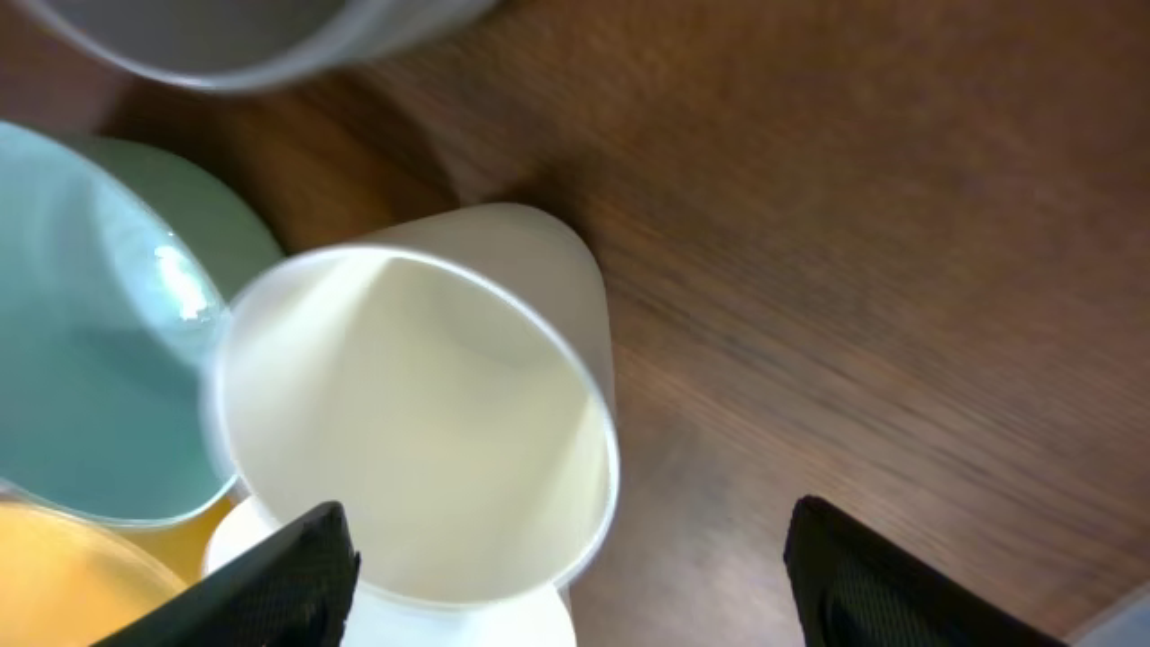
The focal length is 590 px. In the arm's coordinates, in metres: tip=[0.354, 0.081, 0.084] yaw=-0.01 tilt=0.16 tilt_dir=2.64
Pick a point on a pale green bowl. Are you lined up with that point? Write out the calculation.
Pale green bowl: at (126, 225)
Spot straight below the gripper: (583, 477)
Gap right in the image ≈ -0.160 m
Gap up in the image ≈ 0.026 m
Image right, in the arm's axes = (cos(yaw), sin(yaw)) = (cos(-0.01), sin(-0.01)) = (1.000, -0.010)
Image up, in the arm's axes = (-sin(yaw), cos(yaw)) = (0.010, 1.000)
Move = gap right × image right + gap up × image up = -0.160 × (1.000, -0.010) + 0.026 × (0.010, 1.000) = (-0.160, 0.028) m
Target = tip + move = (0.354, 0.081) + (-0.160, 0.028) = (0.194, 0.109) m
Distance to move = √((-0.160)² + 0.028²) = 0.162 m
Lined up (within 0.02 m)? 0.162 ≥ 0.02, so no
